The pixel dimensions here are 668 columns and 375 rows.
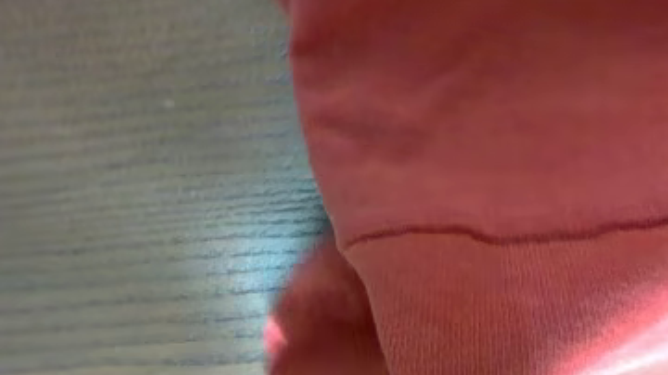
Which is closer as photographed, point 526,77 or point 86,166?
point 526,77

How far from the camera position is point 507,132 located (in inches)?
6.19

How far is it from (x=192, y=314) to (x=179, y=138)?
0.055 m

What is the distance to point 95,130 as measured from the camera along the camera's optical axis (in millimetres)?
171

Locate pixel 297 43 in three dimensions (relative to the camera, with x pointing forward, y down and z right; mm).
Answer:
(155, -35, -8)

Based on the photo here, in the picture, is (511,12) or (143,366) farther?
(143,366)

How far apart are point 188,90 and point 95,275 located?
6.3 cm

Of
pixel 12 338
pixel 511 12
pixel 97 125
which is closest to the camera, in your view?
pixel 511 12

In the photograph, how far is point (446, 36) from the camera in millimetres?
151

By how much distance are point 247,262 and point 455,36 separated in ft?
0.285

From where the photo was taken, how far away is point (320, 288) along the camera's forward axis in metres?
0.180

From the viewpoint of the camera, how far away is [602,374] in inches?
7.07

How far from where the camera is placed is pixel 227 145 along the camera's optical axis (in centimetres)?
17.0

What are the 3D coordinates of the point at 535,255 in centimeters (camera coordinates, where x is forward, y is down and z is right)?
(15.4, 1.8, 5.3)

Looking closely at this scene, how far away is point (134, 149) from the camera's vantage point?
17.2 cm

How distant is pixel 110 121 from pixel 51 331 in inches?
2.79

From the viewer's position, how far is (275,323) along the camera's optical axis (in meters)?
0.188
